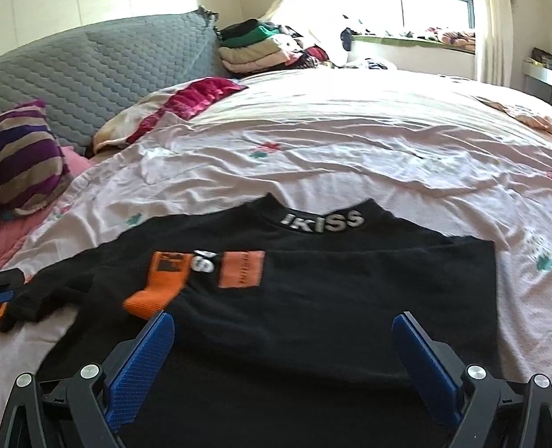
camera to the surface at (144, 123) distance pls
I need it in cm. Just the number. 77.9
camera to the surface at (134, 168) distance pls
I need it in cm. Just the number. 56.4
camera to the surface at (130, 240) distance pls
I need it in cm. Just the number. 32.8
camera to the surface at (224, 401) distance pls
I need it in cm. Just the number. 16.0
